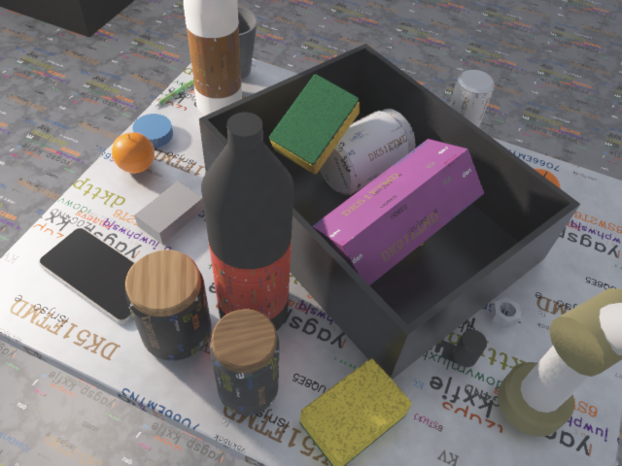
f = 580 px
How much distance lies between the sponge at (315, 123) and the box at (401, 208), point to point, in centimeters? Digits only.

18.0

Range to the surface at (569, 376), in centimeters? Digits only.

56.7

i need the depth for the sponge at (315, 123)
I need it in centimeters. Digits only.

76.3

